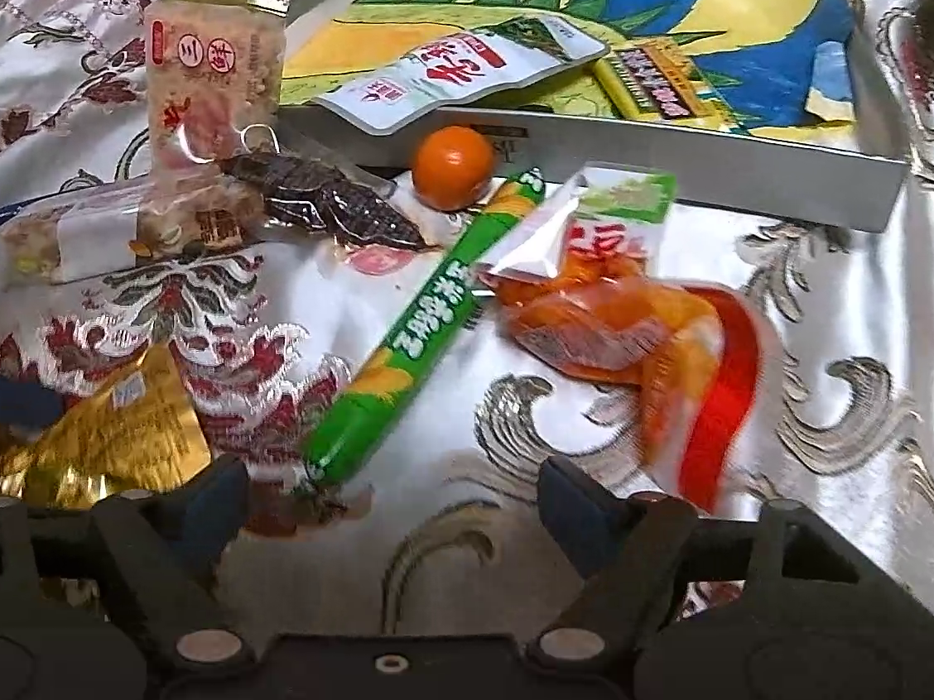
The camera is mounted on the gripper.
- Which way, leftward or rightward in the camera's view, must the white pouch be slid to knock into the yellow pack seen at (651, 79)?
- Rightward.
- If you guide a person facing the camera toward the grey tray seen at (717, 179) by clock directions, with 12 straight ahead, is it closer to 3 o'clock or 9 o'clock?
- 9 o'clock.
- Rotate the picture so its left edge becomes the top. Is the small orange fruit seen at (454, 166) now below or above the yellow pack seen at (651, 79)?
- Above.
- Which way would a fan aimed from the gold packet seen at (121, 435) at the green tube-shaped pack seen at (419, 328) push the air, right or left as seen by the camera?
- Right.
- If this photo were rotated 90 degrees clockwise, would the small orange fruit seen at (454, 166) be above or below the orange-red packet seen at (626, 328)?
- Above.
